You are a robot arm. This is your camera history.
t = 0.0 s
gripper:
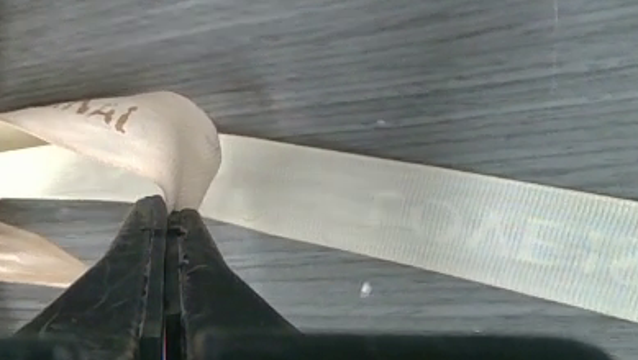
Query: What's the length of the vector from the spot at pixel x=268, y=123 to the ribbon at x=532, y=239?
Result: Around 6.6 cm
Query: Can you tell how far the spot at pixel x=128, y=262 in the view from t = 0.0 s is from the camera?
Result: Around 10.6 cm
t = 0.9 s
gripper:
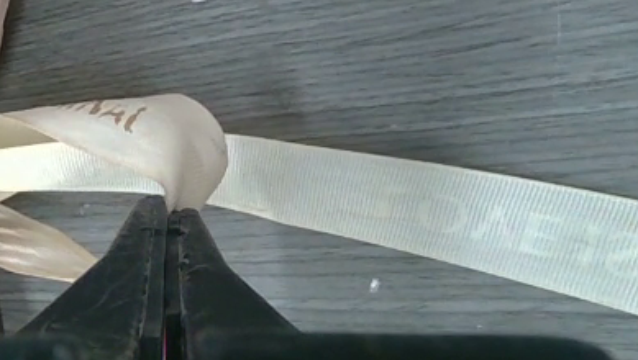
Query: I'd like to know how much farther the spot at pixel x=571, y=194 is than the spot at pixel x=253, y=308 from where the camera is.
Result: Around 8.0 cm
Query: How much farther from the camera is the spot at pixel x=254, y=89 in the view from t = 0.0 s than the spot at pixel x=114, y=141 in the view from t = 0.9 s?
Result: 2.8 cm
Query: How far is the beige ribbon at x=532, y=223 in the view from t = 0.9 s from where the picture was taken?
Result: Around 17.7 cm
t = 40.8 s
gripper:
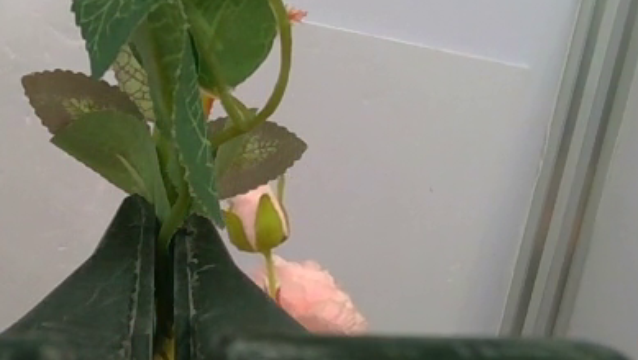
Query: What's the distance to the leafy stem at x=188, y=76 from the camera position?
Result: Around 10.8 cm
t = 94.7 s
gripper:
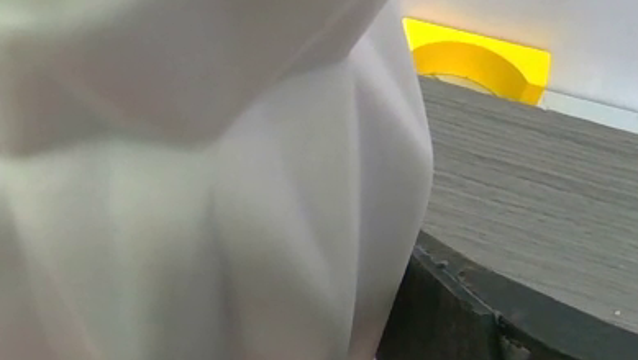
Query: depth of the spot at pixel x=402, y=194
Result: Around 9.1 cm
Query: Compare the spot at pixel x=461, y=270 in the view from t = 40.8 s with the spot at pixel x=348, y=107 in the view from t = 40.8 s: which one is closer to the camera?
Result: The spot at pixel x=348, y=107 in the view from t = 40.8 s
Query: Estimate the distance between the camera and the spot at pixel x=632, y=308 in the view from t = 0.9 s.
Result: Around 17.3 cm
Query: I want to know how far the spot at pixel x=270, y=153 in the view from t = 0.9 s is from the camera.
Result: Around 19.5 cm
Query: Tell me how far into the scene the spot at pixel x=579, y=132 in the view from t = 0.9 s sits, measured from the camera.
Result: Around 17.1 cm
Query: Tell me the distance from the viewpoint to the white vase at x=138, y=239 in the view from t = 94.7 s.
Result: Around 6.7 cm
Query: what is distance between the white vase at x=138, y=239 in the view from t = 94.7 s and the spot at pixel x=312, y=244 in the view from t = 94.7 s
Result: Around 1.9 cm
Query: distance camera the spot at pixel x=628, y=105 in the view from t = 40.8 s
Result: Around 52.4 cm
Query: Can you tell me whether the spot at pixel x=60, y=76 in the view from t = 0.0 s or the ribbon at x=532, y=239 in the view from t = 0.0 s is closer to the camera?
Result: The ribbon at x=532, y=239 in the view from t = 0.0 s
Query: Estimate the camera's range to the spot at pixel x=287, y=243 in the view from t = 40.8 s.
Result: Around 46.6 cm
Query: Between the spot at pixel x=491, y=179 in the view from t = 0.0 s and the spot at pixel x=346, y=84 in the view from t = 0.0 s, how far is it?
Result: Around 3.9 cm
